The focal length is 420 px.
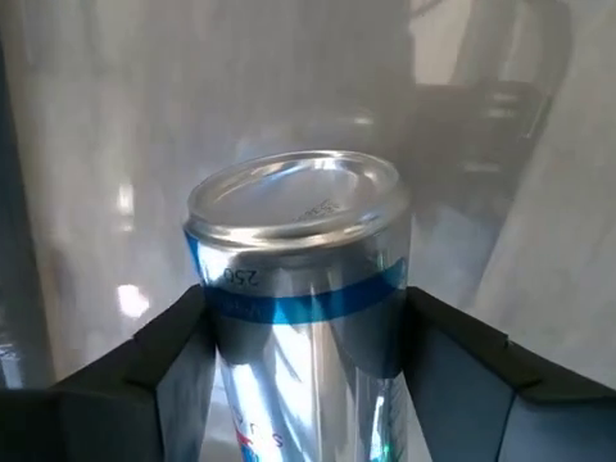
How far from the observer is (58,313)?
15.5 cm

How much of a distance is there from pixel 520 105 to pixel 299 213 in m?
0.07

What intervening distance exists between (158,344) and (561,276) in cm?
11.7

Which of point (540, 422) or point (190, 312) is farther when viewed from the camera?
point (190, 312)

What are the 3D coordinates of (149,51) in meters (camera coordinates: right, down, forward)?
(-0.042, -0.047, 0.107)

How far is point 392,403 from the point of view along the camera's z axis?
9.6cm

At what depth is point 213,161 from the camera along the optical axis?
12.0cm

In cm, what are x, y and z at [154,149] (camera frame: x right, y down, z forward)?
(-4.5, -2.4, 12.0)

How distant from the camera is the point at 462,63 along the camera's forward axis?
10.4 cm

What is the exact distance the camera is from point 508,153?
113mm

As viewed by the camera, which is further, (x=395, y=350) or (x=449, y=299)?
(x=449, y=299)

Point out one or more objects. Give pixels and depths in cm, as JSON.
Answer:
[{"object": "blue-banded can", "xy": [298, 275], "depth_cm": 7.3}]

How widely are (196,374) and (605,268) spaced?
0.12 meters

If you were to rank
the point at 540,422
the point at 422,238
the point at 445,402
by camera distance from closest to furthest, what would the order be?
the point at 540,422 < the point at 445,402 < the point at 422,238

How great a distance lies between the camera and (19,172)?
0.13 metres

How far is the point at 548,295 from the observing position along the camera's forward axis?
133 millimetres

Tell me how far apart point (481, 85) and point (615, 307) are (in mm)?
82

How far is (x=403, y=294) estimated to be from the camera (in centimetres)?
9.1
